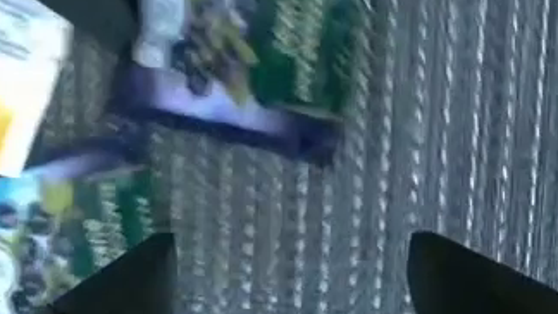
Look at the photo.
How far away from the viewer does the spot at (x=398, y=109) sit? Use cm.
approx. 14.8 cm
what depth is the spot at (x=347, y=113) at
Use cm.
approx. 15.1 cm
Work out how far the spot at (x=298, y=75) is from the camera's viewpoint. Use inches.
approx. 6.0 in
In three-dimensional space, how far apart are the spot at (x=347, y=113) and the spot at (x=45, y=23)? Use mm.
approx. 95 mm
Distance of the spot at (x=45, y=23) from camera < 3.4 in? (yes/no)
no
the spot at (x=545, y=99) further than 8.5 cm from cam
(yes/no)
yes
